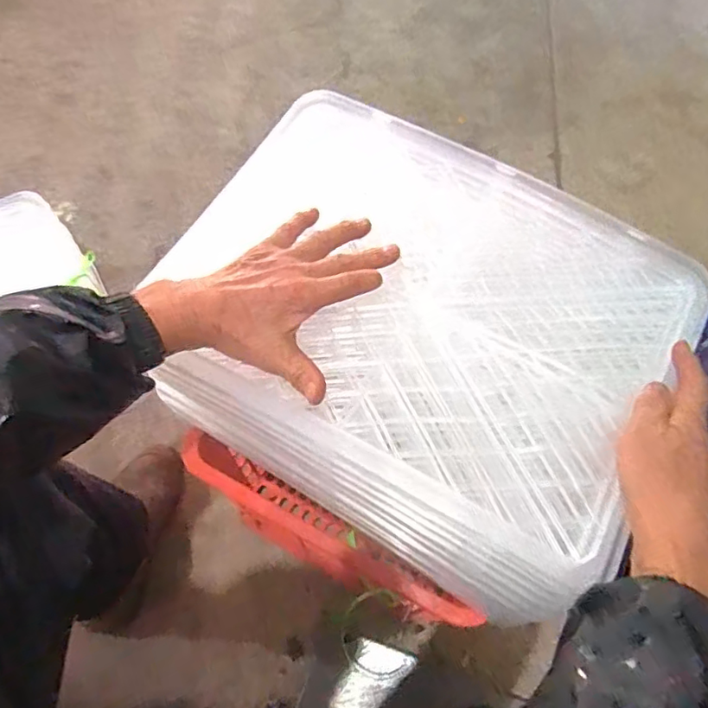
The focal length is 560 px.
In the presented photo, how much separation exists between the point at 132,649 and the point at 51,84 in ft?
3.889

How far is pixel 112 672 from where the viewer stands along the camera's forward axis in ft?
2.222

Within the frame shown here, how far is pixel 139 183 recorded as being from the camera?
1126 mm

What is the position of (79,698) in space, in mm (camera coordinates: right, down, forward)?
(-328, 413, 654)

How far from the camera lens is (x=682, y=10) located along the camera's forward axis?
4.513 feet

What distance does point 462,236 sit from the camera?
20.20 inches

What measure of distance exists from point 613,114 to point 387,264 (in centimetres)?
98.8

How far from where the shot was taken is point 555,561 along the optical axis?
35.5cm

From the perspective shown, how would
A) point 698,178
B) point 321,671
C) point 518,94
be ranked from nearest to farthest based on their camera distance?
point 321,671, point 698,178, point 518,94

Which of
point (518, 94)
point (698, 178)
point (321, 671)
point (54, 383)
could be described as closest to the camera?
point (54, 383)

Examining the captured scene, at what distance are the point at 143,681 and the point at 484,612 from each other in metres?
0.461

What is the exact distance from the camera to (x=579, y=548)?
375 millimetres

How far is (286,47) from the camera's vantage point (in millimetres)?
1323

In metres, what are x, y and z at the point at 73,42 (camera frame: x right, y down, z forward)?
(-0.620, -0.687, 1.316)

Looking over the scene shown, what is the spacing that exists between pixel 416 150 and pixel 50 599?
46.9 cm

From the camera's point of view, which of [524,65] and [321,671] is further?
[524,65]

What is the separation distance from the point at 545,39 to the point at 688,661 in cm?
137.1

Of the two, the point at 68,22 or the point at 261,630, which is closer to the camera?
the point at 261,630

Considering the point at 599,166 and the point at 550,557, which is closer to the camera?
the point at 550,557

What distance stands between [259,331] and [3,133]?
1109mm

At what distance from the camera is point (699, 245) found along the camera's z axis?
3.607ft

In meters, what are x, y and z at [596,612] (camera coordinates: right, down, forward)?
(0.137, 0.146, 0.303)

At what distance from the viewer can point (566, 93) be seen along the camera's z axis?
4.024ft
